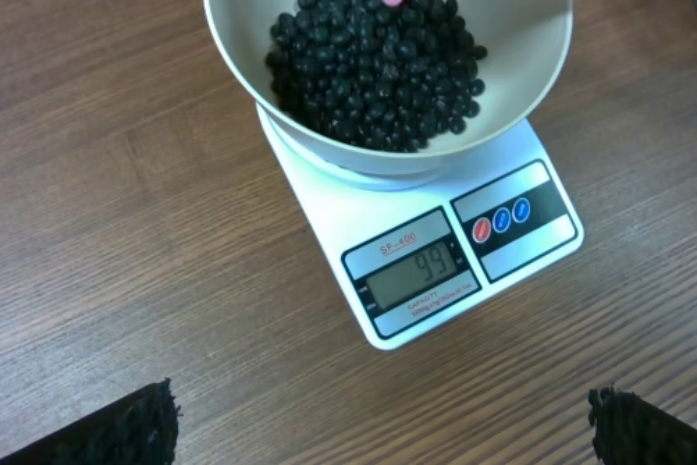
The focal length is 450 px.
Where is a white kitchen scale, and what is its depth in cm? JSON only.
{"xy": [433, 238], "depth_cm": 26.8}
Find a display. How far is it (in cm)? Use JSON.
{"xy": [425, 269], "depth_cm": 26.7}
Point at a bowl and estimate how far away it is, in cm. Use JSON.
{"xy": [521, 27], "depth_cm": 24.6}
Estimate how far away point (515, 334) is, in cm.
28.3
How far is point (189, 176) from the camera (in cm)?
27.9
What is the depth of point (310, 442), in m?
0.257
